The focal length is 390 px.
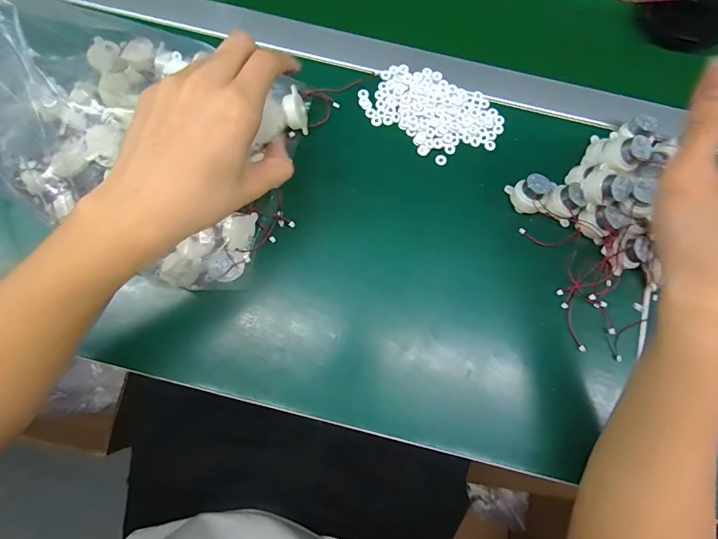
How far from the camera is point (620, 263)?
0.355 metres

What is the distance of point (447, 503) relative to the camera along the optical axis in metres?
0.514

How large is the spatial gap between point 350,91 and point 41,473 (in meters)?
0.771

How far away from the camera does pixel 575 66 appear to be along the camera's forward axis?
31.35 inches

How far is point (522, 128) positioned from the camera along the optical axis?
397mm

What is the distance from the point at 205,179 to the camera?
0.229 meters

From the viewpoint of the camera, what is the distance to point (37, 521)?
0.628 metres

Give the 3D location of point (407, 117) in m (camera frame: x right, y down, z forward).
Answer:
(0.049, -0.153, 0.393)

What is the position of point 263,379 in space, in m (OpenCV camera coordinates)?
(-0.087, 0.100, 0.348)

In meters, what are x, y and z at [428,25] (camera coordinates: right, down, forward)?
(0.144, -0.506, 0.807)

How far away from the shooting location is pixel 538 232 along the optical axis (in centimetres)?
37.6

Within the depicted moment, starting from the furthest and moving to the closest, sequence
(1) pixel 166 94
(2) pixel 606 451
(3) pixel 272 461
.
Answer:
(3) pixel 272 461
(2) pixel 606 451
(1) pixel 166 94

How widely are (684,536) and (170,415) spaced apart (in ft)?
1.784

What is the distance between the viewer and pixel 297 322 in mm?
367

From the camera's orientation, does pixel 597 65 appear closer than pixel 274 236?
No

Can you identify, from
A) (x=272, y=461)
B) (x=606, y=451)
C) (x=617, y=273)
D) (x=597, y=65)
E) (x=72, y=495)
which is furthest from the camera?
(x=597, y=65)

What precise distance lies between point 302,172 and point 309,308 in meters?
0.134

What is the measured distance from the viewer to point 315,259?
38.1 cm

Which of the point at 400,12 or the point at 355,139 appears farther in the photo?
the point at 400,12

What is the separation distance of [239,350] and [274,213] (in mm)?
132

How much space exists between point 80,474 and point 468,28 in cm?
112.2

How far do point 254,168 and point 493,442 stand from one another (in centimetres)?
32.4

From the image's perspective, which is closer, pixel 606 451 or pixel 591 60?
pixel 606 451
